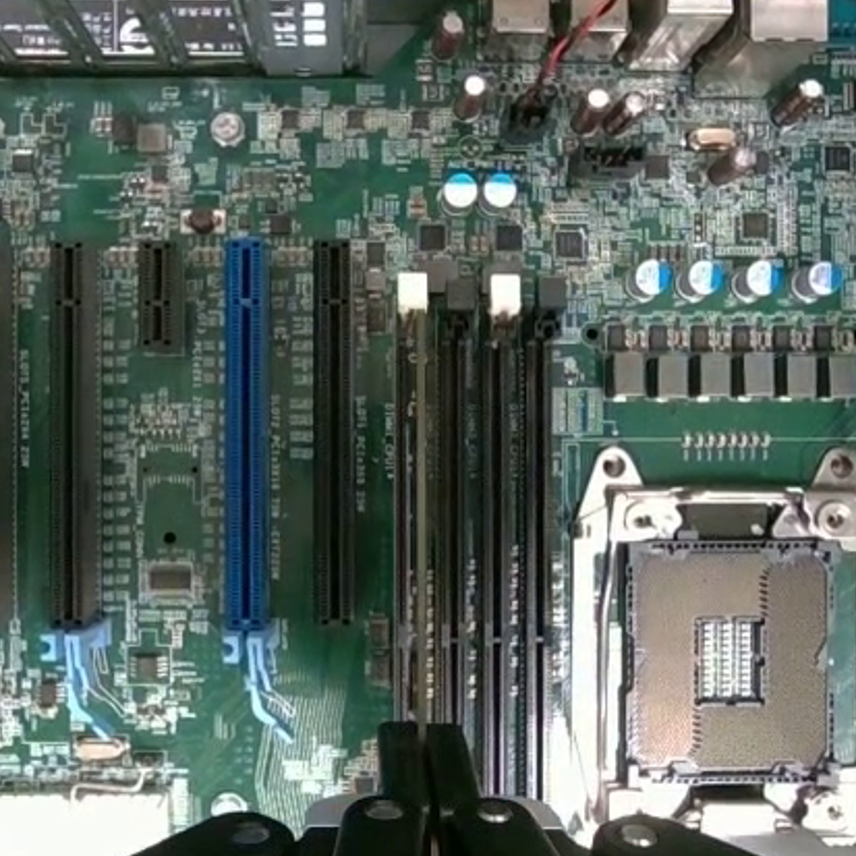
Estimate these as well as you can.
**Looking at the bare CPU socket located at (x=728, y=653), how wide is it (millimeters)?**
about 48 mm

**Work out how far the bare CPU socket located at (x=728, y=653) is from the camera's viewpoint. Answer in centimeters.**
about 19.8 cm

